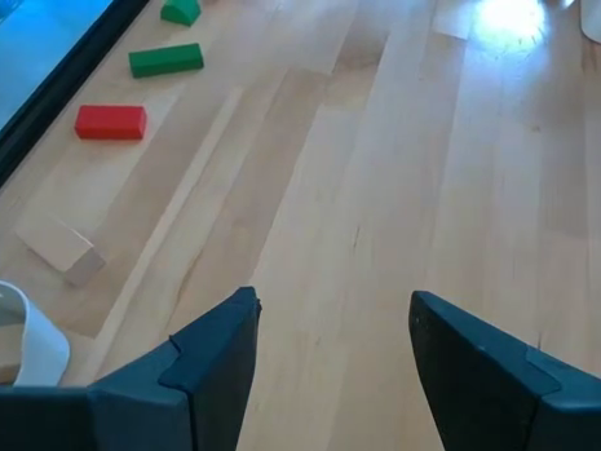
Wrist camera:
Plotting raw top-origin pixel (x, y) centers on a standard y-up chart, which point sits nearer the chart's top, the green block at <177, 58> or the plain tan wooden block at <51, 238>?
The plain tan wooden block

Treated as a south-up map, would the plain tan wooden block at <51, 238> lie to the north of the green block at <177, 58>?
Yes

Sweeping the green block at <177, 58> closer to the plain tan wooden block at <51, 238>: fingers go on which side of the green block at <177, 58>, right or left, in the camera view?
Right

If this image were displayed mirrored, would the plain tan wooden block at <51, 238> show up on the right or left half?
Right

